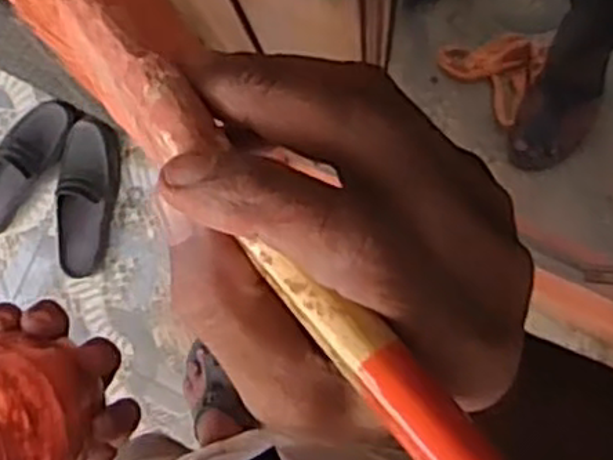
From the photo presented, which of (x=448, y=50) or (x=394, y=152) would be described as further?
(x=448, y=50)

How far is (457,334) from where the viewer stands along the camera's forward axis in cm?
21.6

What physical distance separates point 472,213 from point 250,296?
0.061 metres

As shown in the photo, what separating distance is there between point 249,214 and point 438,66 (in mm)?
1328

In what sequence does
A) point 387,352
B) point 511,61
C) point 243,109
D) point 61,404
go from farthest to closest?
1. point 511,61
2. point 61,404
3. point 243,109
4. point 387,352

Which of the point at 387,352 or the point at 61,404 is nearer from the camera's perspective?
the point at 387,352

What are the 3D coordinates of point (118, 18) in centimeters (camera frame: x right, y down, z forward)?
(-4.8, -5.4, 22.3)

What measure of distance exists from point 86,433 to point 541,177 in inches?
48.84

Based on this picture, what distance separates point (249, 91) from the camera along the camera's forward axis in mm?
220

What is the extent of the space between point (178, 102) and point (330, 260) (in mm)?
56

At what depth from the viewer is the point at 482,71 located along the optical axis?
1.455 meters

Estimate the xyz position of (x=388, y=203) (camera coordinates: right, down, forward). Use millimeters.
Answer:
(20, -6, 218)

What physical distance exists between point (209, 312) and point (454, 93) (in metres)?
1.334

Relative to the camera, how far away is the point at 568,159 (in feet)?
5.071

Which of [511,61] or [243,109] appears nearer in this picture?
[243,109]

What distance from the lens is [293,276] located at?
0.695 ft

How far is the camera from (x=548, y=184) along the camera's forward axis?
1.564 m

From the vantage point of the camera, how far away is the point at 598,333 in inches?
56.76

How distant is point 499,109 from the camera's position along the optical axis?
150.4cm

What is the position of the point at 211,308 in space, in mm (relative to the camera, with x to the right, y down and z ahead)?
(-24, 20, 228)

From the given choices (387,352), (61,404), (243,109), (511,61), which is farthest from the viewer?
(511,61)

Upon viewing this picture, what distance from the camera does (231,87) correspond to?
0.221 m

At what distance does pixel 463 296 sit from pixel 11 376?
255mm
